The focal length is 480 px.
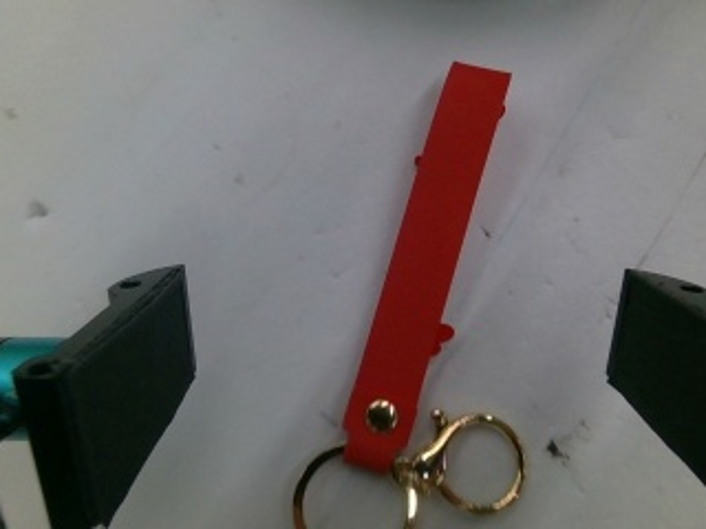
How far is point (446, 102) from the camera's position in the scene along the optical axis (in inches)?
4.93

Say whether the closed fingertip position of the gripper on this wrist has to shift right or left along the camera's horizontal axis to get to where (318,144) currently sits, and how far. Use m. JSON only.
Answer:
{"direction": "left", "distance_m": 0.020}

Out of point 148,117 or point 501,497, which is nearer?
point 501,497

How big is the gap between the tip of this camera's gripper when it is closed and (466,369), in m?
0.030

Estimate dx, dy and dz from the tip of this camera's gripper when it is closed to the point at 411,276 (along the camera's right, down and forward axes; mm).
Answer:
(5, -4, 7)

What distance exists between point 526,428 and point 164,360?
3.51 inches

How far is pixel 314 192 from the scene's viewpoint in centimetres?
13.6

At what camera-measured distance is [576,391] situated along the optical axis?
0.123m

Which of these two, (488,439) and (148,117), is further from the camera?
(148,117)

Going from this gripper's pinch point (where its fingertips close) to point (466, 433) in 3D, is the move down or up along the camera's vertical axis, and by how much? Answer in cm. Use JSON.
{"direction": "down", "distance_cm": 3.5}

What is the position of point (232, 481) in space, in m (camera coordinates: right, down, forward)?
(-0.030, 0.055, 0.121)

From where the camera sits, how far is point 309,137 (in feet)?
0.458

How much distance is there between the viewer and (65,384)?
0.059 m

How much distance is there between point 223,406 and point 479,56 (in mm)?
125

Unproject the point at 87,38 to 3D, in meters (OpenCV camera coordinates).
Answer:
(-0.083, -0.071, 0.149)

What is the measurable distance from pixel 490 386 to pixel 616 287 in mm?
44

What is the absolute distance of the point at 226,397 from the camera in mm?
125

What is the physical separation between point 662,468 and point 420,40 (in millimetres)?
135

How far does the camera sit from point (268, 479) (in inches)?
4.74

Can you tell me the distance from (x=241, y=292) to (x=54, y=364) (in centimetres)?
7.0

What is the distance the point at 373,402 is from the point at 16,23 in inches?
6.32

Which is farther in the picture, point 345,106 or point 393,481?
point 345,106

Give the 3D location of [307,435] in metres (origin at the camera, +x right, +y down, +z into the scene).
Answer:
(-0.012, 0.044, 0.122)

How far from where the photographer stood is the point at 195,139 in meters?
0.140

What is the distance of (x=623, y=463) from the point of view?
4.68 inches
